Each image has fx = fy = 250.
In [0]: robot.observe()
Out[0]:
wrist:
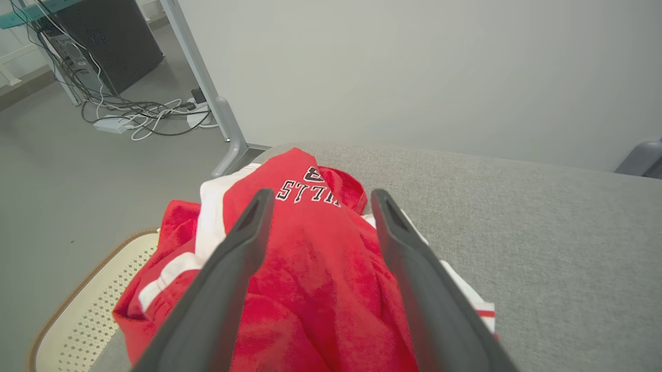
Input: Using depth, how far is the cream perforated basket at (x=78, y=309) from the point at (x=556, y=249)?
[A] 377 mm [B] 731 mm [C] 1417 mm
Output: B
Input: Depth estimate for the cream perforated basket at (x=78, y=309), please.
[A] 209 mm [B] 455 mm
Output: B
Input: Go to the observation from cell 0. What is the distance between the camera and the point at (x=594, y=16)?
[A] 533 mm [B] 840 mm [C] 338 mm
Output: C
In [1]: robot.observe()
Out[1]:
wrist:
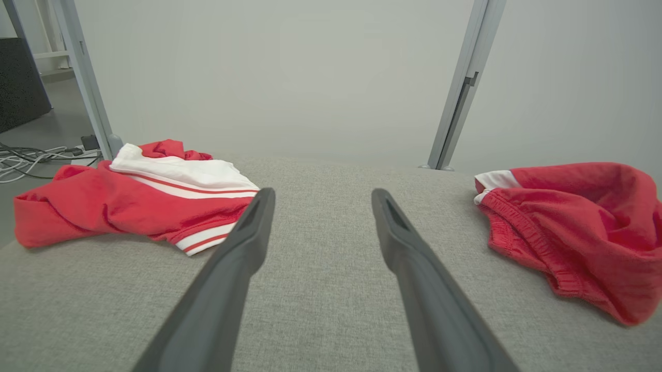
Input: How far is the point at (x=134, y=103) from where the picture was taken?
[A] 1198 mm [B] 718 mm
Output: B
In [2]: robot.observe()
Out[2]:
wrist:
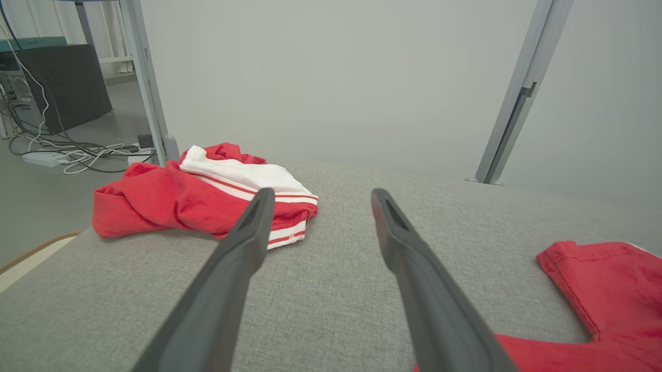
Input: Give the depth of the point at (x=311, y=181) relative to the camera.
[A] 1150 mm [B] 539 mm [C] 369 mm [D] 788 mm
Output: C
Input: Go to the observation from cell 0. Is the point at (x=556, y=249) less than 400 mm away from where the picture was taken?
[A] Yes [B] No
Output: A
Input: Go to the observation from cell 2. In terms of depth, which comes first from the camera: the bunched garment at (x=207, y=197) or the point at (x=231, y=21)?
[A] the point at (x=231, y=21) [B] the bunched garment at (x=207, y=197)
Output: B
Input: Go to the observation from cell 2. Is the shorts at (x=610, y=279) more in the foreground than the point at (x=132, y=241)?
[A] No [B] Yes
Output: B
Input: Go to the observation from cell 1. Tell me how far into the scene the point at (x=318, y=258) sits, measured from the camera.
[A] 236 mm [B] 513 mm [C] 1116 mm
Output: A
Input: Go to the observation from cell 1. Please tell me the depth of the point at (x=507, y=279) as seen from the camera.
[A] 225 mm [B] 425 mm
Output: A
